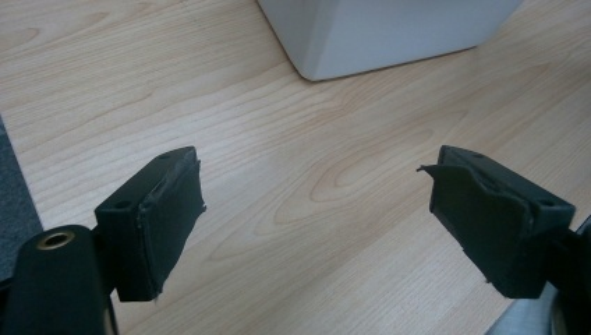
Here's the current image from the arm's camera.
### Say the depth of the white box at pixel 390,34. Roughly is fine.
23 cm

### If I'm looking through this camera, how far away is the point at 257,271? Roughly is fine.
18 cm

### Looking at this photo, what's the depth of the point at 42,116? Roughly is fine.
20 cm

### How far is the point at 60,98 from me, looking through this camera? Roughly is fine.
21 cm

